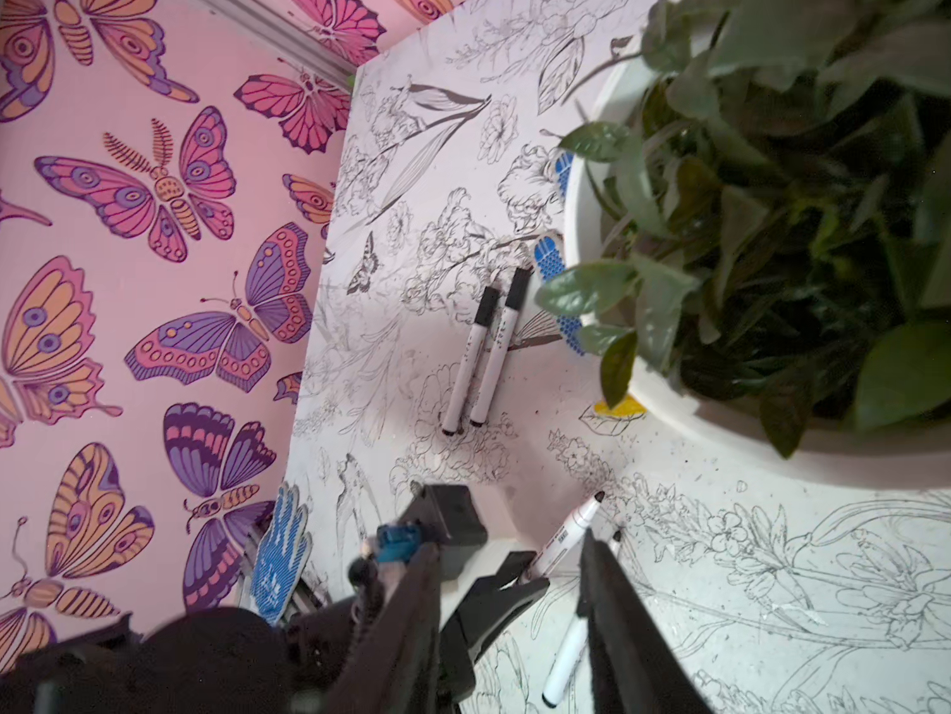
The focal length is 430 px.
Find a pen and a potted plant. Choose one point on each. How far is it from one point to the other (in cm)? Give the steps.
Pen: at (518, 288), depth ~ 37.0 cm
Potted plant: at (846, 209), depth ~ 9.5 cm
Difference in the image plane ~ 6.7 cm
Depth difference = 37.0 - 9.5 = 27.5 cm
Straight-line distance = sqrt(difference in the image plane**2 + depth difference**2) = sqrt(6.7**2 + 27.5**2) = 28.3 cm
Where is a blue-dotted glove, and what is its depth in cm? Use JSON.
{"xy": [286, 546], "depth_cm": 60.2}
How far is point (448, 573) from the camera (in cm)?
18.8
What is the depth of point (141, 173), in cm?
56.6
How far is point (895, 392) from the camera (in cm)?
7.9
